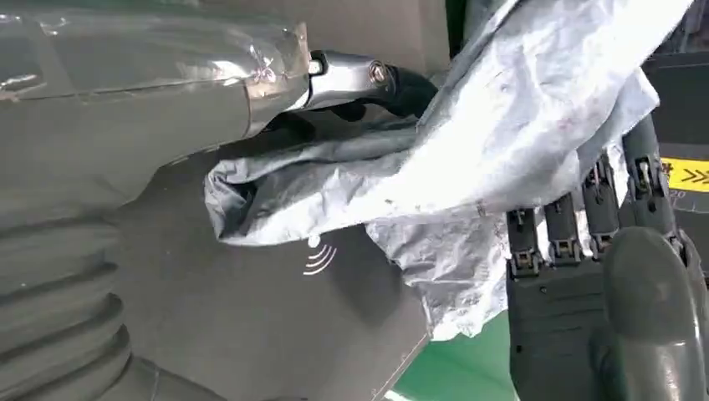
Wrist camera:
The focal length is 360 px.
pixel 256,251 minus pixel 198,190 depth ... 3.3 cm
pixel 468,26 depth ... 41.2 cm
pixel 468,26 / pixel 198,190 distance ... 36.3 cm
